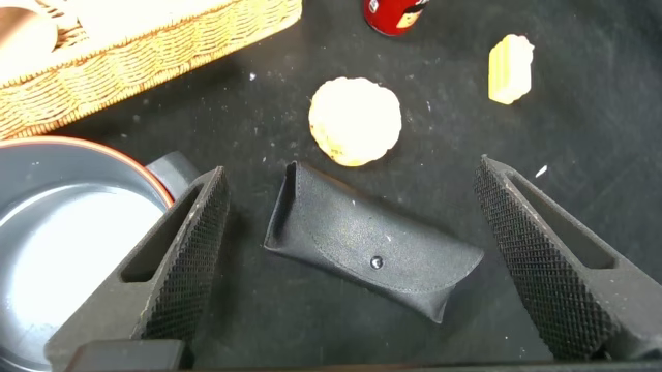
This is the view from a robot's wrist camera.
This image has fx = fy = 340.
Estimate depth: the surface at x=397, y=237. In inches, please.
10.0
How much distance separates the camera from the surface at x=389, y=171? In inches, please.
12.2
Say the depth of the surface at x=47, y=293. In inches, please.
8.6
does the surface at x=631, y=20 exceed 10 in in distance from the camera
Yes.
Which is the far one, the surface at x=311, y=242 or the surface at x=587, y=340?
surface at x=311, y=242
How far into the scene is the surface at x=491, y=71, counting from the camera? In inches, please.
14.7
